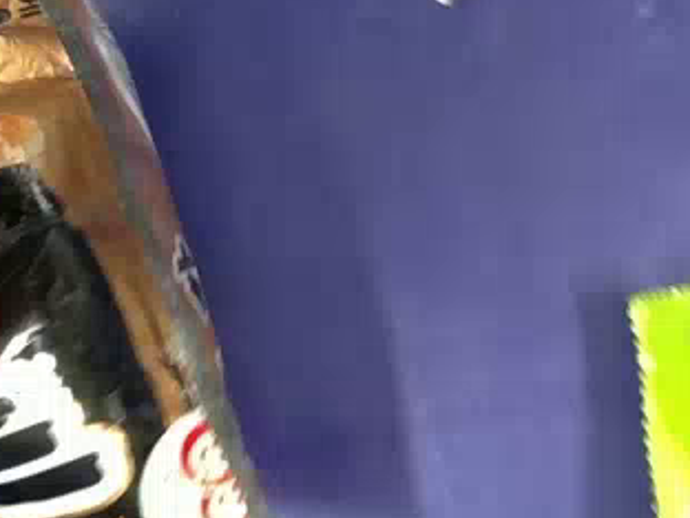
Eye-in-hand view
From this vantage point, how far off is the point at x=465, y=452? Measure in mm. The depth is 185 millimetres.
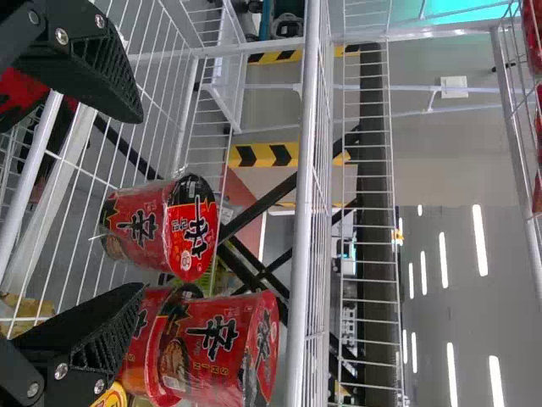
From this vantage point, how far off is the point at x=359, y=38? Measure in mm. The depth is 594 millimetres.
